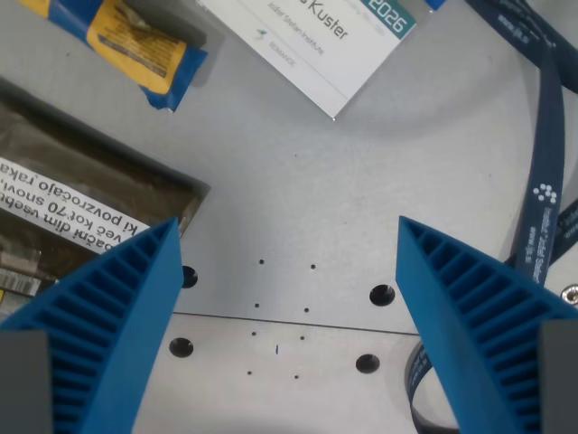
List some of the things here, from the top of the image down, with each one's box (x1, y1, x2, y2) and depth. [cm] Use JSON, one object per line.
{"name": "yellow blue snack wrapper", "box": [20, 0, 207, 111], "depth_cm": 29.4}
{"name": "dark blue lanyard", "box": [406, 0, 578, 434], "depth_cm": 35.9}
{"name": "white name badge", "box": [200, 0, 415, 118], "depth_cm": 31.8}

